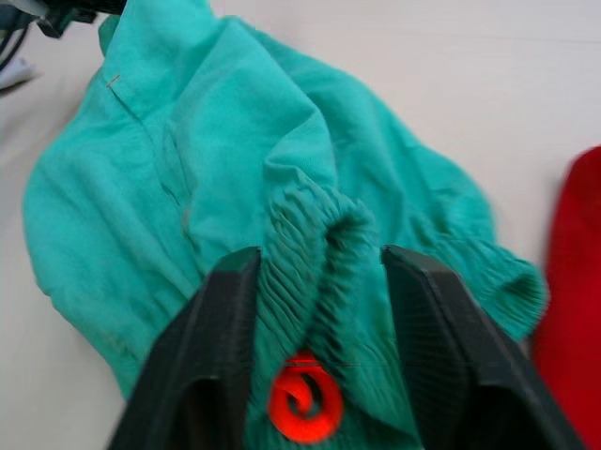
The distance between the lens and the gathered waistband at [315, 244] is nine centimetres.
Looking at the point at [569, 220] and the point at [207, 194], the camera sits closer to the point at [207, 194].
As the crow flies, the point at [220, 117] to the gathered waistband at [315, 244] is nine centimetres.
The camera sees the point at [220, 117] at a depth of fifteen centimetres.
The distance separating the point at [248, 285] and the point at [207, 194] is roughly six centimetres.
